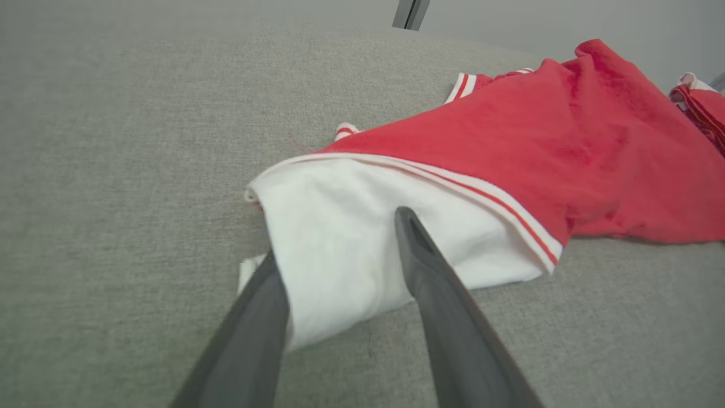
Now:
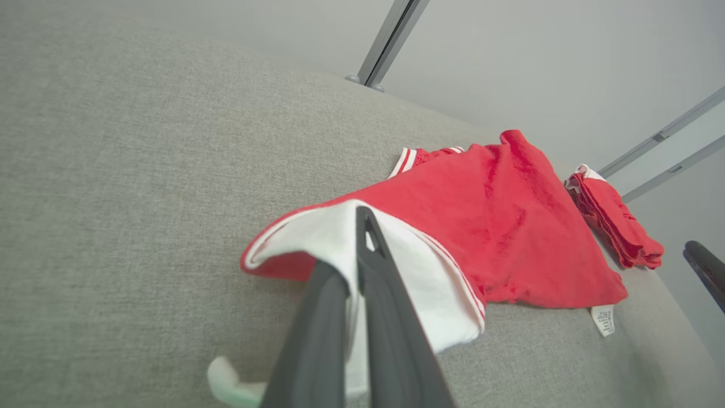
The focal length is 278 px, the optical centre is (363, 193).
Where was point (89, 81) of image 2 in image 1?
[113, 56]
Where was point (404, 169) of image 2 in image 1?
[462, 94]
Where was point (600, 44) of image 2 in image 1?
out of view
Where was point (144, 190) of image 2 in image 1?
[173, 147]
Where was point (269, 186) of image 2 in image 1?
[306, 131]
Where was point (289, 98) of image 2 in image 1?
[317, 45]
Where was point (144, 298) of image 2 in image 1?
[181, 255]
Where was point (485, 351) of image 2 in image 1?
[599, 298]
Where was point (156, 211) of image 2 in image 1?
[187, 166]
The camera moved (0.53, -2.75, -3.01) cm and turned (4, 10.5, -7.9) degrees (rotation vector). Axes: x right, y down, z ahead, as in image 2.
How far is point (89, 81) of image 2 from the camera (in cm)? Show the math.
Same point in image 1: (113, 56)
Lens distortion: too large to triangulate
Estimated depth ≈ 18.3 cm
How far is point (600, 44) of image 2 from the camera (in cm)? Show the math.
Same point in image 1: out of view, so can't triangulate
Estimated depth ≈ 68.8 cm
